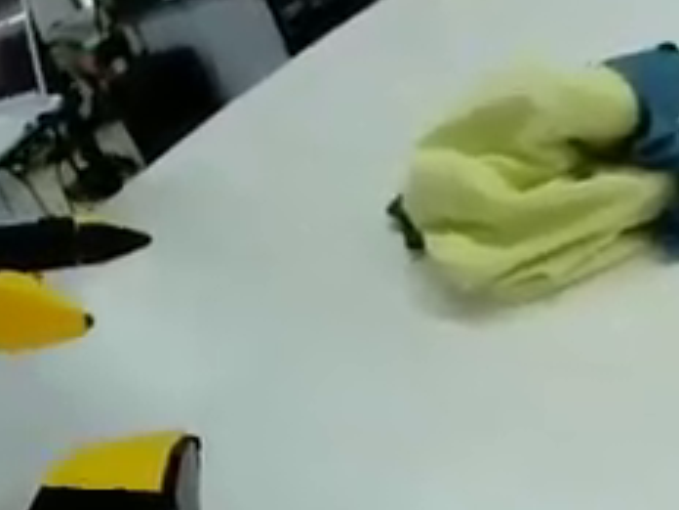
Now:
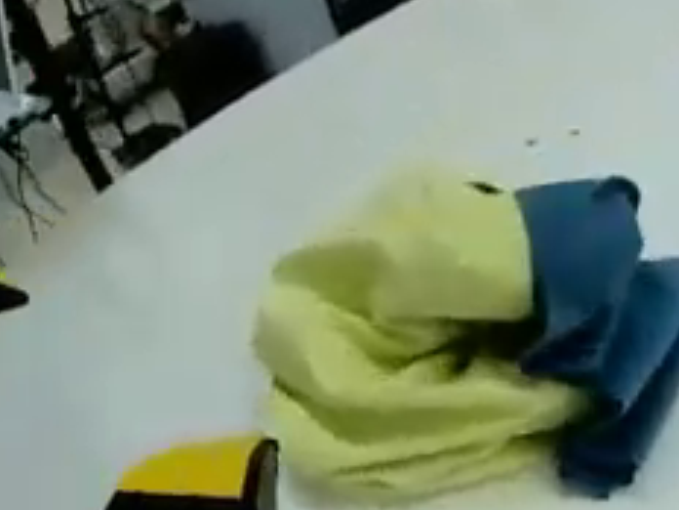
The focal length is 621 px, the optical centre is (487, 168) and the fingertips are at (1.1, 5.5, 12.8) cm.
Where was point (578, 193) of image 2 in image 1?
[644, 54]
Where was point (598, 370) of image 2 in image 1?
out of view
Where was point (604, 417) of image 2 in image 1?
out of view
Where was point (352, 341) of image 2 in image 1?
[500, 174]
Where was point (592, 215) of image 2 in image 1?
[663, 60]
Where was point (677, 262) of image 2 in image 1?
out of view
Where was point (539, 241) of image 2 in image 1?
[633, 76]
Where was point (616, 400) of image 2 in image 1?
out of view
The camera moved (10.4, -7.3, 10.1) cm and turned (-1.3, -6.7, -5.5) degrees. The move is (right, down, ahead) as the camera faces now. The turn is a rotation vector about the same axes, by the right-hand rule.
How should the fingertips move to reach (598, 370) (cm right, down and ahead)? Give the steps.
Match in image 1: out of view, so can't triangulate
Estimated depth: about 20.8 cm
Right of the camera: about 3.9 cm
Down from the camera: about 7.1 cm
Offset = (right, down, depth) - fingertips = (3.9, 7.1, 20.8) - (1.1, 5.5, 12.8) = (2.8, 1.6, 8.0) cm
Between the fingers? no
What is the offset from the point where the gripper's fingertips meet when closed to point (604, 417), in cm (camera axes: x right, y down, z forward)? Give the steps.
Match in image 1: out of view, so can't triangulate
Estimated depth: about 21.5 cm
Right of the camera: about 4.4 cm
Down from the camera: about 9.3 cm
Offset = (right, down, depth) - fingertips = (4.4, 9.3, 21.5) - (1.1, 5.5, 12.8) = (3.3, 3.8, 8.7) cm
Between the fingers? no
